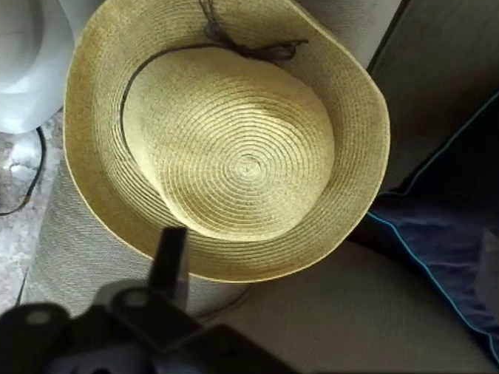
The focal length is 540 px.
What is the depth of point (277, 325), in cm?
59.2
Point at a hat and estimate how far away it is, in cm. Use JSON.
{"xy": [227, 119], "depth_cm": 43.7}
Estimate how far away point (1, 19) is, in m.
0.475
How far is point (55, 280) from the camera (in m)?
0.627
